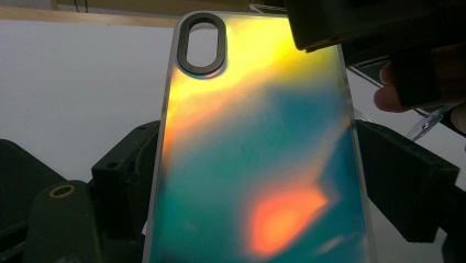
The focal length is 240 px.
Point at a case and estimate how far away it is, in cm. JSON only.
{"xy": [259, 191], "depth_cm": 7.6}
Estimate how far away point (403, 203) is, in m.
0.075
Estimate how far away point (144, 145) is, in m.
0.077
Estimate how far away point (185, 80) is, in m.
0.086
